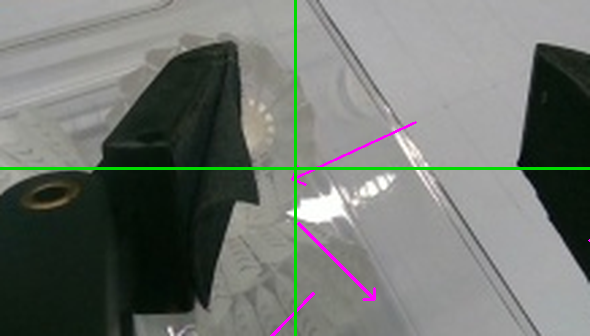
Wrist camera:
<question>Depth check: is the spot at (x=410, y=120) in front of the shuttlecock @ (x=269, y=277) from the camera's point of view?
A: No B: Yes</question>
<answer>A</answer>
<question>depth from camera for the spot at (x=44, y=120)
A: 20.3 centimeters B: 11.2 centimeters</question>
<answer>A</answer>
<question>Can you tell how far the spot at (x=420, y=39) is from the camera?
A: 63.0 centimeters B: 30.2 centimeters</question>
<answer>B</answer>
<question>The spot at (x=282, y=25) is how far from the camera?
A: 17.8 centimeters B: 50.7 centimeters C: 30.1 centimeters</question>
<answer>C</answer>
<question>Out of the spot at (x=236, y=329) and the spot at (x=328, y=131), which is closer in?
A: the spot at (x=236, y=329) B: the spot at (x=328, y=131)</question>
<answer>A</answer>
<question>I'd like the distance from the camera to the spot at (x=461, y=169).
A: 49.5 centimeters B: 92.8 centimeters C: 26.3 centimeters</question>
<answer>C</answer>
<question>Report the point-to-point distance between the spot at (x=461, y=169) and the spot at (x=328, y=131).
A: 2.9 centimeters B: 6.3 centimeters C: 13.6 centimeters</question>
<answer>B</answer>
